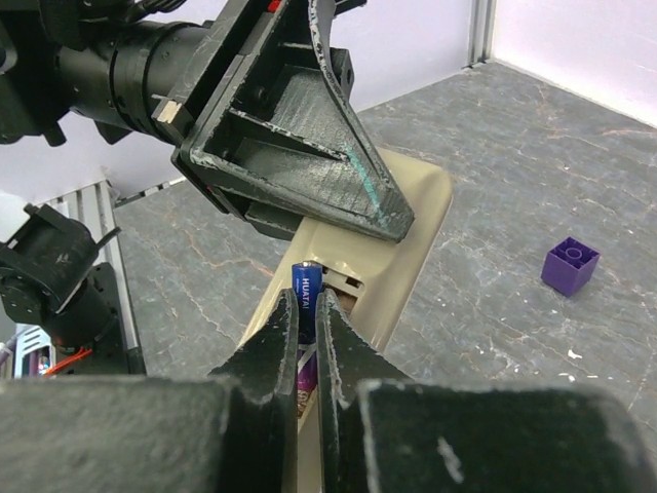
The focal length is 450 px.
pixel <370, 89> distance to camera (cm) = 82.3
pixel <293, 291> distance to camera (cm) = 14.0
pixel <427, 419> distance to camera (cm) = 3.3
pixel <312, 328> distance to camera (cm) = 10.8
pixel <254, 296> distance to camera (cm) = 48.5
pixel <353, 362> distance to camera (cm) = 8.6
